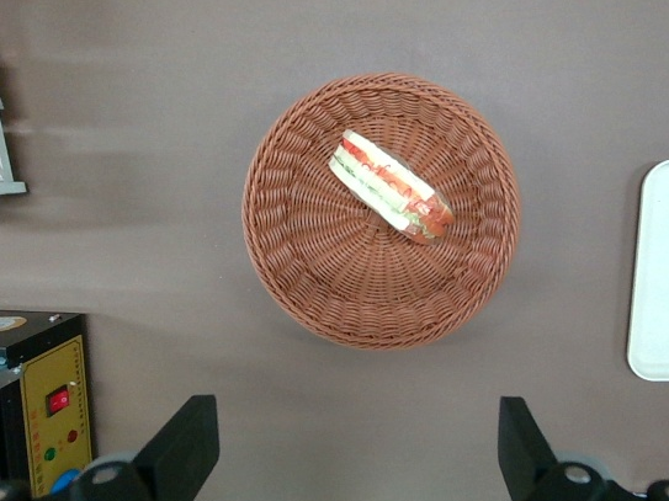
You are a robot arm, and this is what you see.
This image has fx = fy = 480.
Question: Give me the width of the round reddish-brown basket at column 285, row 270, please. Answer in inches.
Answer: approx. 11.4 in

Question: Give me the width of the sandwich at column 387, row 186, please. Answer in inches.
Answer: approx. 2.0 in

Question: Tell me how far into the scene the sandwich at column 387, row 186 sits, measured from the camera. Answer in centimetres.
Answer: approx. 44.8 cm

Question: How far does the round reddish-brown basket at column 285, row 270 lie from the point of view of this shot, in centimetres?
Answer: approx. 53.8 cm

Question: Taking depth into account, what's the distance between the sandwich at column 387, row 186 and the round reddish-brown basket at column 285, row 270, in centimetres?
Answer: approx. 16.9 cm

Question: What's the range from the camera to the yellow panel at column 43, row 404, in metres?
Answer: approx. 0.517 m

